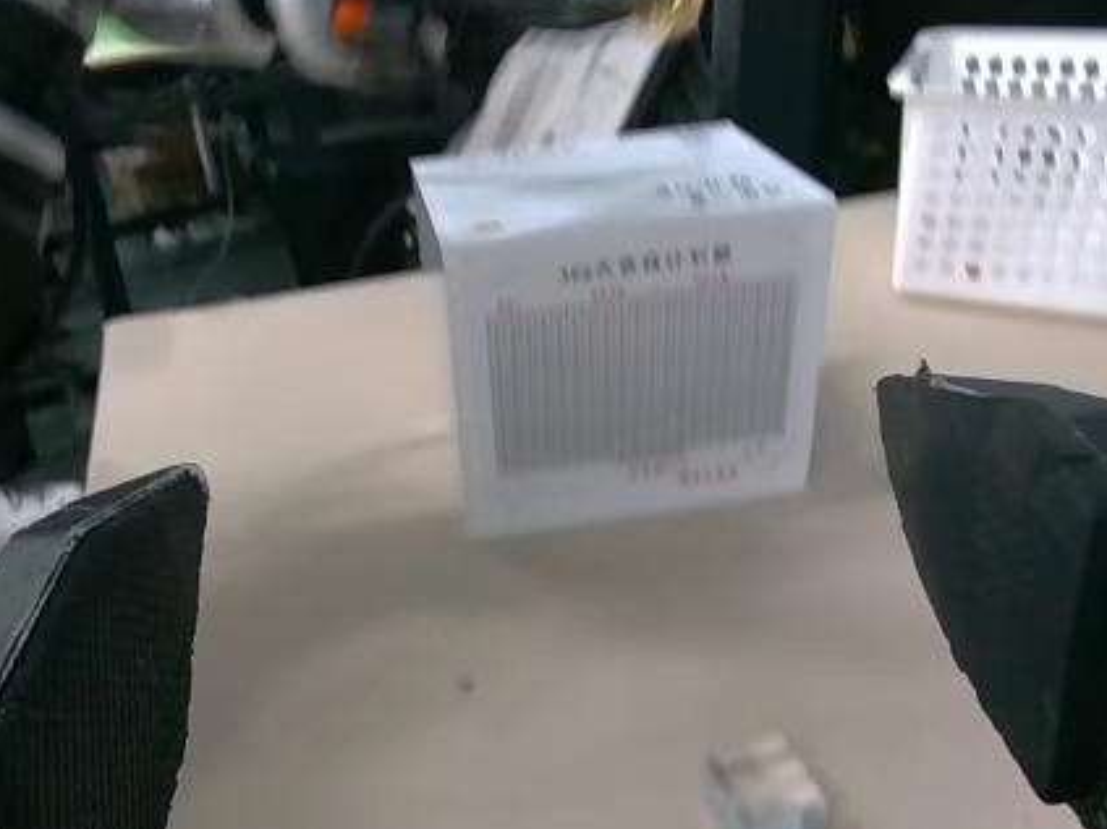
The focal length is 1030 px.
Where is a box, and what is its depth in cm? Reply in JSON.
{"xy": [637, 278], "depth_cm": 41.5}
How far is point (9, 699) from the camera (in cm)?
6.3
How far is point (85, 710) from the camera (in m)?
0.07
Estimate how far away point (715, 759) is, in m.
0.35
